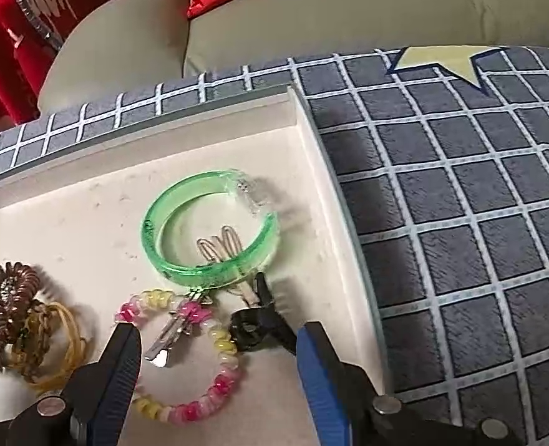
In this picture, how far from the camera is the point at column 390, row 103 in cm? Roughly is fine.
26 cm
In this picture, how far from the camera is the point at column 272, row 253 in cm? Roughly is fine.
21 cm
In this picture, how far from the camera is the point at column 135, row 185 in cm? Roughly is fine.
25 cm
In this picture, how far from the camera is the point at column 62, row 443 in cm? Roughly is fine.
6 cm
In this picture, how far from the camera is the point at column 220, row 192 in cm? Roughly is fine.
23 cm
